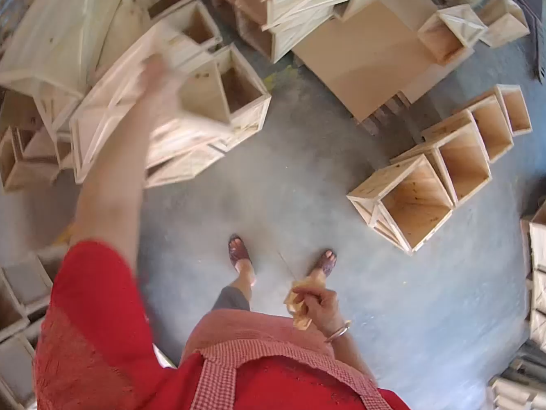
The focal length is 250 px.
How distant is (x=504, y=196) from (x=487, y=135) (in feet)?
2.241

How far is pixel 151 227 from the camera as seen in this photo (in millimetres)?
1151

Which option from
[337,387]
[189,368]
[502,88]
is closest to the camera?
[189,368]

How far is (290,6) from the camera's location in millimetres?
753

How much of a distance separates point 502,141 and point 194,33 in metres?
1.363

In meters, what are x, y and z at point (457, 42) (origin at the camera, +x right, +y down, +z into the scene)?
(1.006, -0.897, 0.891)

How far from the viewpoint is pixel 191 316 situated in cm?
116.7

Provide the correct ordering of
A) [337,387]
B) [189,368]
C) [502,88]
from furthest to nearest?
[502,88] → [337,387] → [189,368]

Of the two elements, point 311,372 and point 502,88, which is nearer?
point 311,372

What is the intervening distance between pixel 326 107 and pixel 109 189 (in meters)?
1.108

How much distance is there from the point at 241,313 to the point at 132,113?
2.033ft

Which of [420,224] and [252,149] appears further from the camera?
[252,149]

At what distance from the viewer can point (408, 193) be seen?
0.972m

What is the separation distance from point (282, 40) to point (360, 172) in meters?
0.712

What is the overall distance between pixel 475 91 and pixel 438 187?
0.969 metres

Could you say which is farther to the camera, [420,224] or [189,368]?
[420,224]

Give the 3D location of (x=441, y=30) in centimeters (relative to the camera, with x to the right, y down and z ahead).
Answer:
(89.6, -94.2, 87.9)

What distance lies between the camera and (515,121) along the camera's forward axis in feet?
2.267

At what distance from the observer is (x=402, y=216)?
0.997 meters

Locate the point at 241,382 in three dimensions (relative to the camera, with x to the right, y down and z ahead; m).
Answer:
(-0.033, 0.171, 0.197)

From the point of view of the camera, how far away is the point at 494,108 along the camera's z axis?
0.721m

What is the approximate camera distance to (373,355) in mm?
1276

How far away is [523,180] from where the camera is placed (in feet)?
3.704
